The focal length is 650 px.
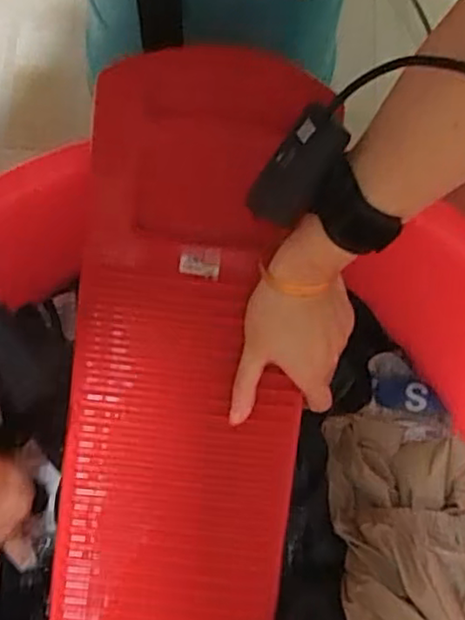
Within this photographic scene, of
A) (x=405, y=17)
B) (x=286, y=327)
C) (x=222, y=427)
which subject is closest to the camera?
(x=286, y=327)

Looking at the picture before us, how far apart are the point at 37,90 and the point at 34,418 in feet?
1.388

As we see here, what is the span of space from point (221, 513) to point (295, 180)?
0.280 metres

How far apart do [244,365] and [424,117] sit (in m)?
0.212

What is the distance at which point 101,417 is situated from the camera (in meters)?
0.519

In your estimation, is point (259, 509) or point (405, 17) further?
point (405, 17)

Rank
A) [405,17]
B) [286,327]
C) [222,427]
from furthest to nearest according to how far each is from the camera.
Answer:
1. [405,17]
2. [222,427]
3. [286,327]

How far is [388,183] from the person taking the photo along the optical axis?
39.3 centimetres

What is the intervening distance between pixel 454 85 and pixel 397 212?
0.306 feet

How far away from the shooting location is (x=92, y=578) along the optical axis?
51.6 centimetres

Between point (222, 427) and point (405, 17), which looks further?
point (405, 17)

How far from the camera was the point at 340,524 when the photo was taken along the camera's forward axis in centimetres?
53.5

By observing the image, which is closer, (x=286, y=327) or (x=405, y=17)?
(x=286, y=327)

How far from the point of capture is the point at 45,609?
0.499 metres

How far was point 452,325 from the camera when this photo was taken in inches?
21.43

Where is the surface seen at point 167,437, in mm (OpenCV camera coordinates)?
(-55, 109, 531)

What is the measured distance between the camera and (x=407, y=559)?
510 mm

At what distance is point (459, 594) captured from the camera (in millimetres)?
507

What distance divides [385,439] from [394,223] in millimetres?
238

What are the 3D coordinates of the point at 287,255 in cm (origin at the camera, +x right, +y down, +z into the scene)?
(3.7, -3.4, 44.8)

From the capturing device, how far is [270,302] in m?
0.482

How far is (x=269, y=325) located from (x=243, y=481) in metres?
0.139

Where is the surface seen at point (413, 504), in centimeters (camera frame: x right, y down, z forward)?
(15.6, 17.1, 55.7)
